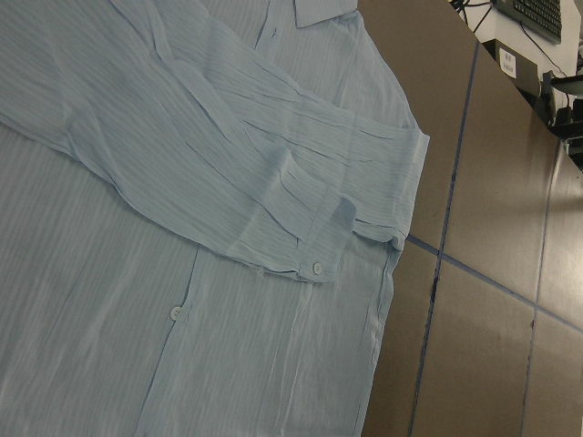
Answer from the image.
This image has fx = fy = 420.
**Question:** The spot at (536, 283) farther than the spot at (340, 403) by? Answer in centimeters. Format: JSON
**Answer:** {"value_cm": 39.8}

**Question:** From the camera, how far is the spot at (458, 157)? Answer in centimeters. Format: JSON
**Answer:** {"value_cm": 70.6}

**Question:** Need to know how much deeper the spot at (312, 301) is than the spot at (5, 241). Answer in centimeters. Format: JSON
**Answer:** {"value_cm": 19.0}

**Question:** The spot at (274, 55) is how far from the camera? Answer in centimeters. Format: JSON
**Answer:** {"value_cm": 45.4}

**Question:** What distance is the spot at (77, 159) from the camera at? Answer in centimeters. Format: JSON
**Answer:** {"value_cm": 32.6}

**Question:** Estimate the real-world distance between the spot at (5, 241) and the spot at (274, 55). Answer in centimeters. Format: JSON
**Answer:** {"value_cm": 30.8}

